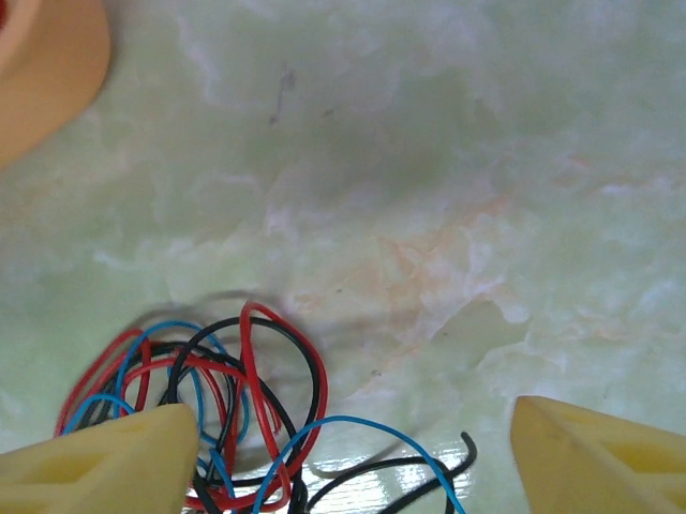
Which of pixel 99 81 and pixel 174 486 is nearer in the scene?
pixel 174 486

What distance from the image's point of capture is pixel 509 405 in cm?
19.8

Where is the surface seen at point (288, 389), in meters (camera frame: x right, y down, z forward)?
(-0.026, 0.061, 0.193)

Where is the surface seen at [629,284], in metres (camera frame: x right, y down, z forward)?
(0.138, 0.013, 0.201)

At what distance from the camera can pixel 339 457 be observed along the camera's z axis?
19.4cm

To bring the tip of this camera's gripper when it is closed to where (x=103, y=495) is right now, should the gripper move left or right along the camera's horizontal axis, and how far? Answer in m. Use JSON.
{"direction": "left", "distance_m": 0.037}

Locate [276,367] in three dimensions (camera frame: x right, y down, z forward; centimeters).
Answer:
(-3.2, 5.1, 19.2)

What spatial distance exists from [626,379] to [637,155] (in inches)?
4.29

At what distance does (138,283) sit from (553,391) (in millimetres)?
201

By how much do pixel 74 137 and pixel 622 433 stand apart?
222 millimetres

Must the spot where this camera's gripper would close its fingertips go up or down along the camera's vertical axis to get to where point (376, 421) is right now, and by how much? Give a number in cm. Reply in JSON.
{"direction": "down", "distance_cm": 4.0}

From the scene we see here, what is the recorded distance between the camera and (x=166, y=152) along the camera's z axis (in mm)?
188

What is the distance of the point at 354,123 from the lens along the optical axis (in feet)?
0.63

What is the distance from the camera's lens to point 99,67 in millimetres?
170

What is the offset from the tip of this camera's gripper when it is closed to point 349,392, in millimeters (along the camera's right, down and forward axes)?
(0, 26, 101)

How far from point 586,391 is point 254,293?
166mm

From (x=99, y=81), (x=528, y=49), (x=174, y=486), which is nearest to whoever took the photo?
(x=174, y=486)

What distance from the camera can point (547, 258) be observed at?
19.8 cm

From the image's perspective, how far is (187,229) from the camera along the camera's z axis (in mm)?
189

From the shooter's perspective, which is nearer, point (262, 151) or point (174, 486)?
point (174, 486)

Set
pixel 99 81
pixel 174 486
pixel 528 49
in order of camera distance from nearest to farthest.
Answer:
pixel 174 486, pixel 99 81, pixel 528 49

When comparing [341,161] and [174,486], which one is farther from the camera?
[341,161]

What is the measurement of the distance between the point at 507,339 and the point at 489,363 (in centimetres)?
1.4

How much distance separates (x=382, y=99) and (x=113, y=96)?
122 mm

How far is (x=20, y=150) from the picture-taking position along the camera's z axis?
0.564 ft

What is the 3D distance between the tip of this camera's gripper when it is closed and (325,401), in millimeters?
101

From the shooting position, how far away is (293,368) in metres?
0.19
